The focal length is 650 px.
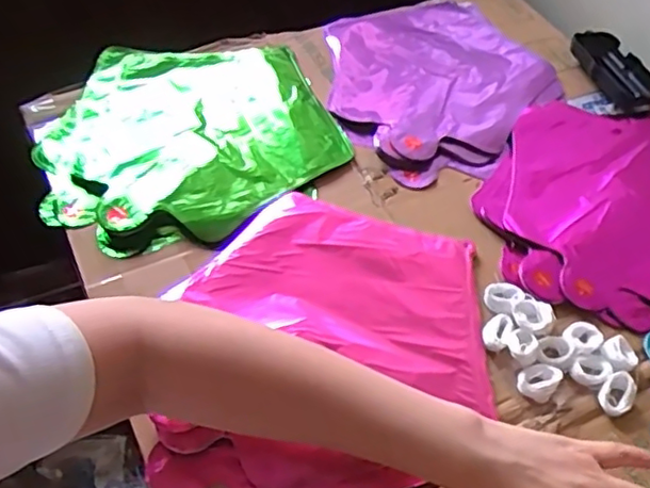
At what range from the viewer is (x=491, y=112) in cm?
64.3

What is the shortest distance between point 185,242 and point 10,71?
74.9 centimetres

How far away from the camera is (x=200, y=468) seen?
1.402 ft

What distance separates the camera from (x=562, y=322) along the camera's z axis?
19.80 inches

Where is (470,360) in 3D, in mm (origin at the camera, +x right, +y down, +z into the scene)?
(106, 85, 476)

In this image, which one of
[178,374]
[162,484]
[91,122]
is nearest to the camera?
[178,374]

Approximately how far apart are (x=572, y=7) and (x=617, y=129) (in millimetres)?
805

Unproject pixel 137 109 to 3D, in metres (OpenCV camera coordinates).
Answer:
(-0.181, -0.131, 0.634)

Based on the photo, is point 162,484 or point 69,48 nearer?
point 162,484

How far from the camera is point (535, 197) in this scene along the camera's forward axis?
0.580m

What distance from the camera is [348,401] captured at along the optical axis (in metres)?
0.367

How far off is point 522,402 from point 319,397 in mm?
178

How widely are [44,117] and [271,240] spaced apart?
281 mm

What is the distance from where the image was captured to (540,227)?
555mm

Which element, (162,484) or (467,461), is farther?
(162,484)

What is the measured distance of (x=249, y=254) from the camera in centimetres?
52.3

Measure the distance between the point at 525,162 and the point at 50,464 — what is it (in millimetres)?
791

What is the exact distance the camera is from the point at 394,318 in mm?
493

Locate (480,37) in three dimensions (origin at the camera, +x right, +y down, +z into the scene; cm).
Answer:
(17.4, -23.1, 73.2)

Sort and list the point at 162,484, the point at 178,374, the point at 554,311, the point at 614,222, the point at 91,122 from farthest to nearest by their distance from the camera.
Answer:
the point at 91,122 → the point at 614,222 → the point at 554,311 → the point at 162,484 → the point at 178,374

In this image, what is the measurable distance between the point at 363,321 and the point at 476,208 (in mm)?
160

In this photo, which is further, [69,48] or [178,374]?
[69,48]

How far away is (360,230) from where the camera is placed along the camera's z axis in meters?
0.548
